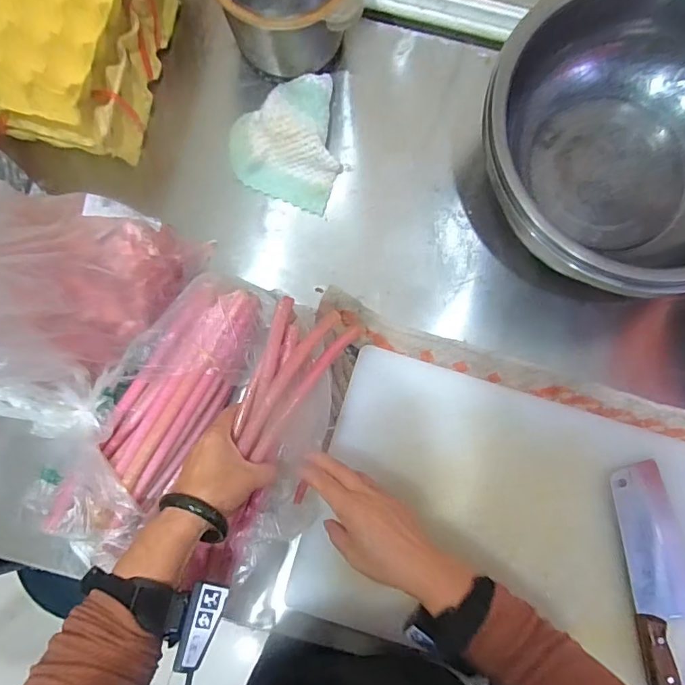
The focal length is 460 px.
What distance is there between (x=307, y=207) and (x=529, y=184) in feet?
0.922

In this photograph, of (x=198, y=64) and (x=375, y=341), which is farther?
(x=198, y=64)

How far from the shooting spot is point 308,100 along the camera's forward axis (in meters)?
0.644

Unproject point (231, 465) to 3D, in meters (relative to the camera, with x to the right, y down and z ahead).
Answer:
(-0.106, 0.123, 0.436)

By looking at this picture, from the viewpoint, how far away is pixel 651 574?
0.489 m

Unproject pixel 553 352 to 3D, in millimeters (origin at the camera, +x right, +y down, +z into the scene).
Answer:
(274, 20, 600)

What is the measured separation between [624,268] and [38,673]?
64.5 centimetres

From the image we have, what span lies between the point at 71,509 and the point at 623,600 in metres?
0.608

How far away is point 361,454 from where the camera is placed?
1.743ft

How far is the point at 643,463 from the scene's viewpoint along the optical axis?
54.0cm

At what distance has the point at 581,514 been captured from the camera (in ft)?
1.692

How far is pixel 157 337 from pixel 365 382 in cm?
23.6

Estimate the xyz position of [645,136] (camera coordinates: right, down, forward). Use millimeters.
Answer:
(380, -248, 620)

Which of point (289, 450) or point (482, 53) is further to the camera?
point (482, 53)

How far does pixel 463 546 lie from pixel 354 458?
162mm

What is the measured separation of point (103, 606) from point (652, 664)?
1.815 feet

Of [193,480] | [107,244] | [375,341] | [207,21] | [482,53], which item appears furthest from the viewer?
[207,21]

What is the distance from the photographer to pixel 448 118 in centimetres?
68.7

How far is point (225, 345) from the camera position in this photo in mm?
514

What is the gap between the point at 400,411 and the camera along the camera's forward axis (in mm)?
542

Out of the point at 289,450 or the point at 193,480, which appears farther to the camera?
the point at 289,450

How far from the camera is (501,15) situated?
695mm

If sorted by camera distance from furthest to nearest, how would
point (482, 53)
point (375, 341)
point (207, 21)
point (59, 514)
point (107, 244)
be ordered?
point (207, 21) > point (482, 53) > point (375, 341) > point (107, 244) > point (59, 514)
